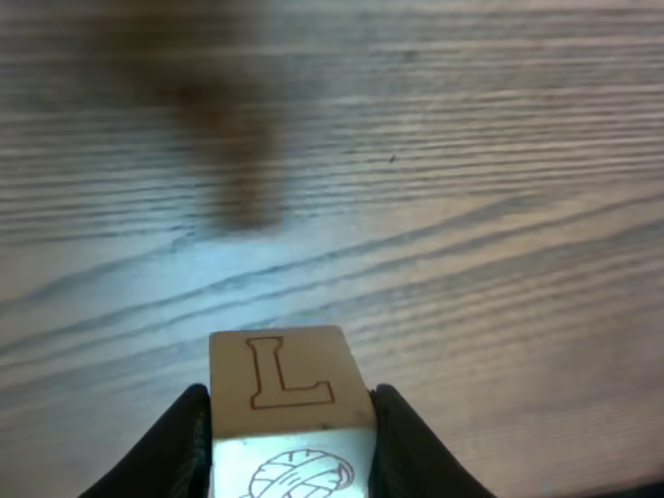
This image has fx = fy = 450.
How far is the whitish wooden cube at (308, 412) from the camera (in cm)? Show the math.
Actual size: about 3.0 cm
Edge pixels: (212, 412), (374, 412)
Size in pixels = 374 - 212 = 162 px
Distance = focal length * actual size / size in pixels = 450 * 3.0 / 162 = 8.3 cm
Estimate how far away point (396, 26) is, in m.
0.11
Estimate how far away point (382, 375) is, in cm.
18.3
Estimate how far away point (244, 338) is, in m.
0.10
